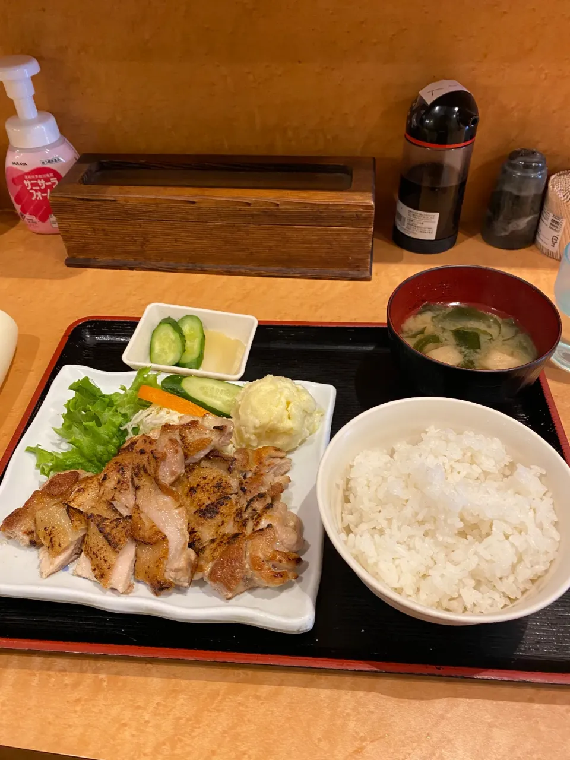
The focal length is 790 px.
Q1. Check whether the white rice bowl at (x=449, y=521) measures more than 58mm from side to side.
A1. yes

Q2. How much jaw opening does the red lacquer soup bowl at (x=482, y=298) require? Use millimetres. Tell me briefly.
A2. 116mm wide.

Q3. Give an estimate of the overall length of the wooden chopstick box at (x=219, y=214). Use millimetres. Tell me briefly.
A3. close to 258mm

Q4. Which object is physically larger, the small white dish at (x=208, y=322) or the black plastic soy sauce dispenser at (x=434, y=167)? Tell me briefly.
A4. The black plastic soy sauce dispenser is bigger.

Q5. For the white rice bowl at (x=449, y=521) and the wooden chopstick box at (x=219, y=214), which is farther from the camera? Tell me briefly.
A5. The wooden chopstick box.

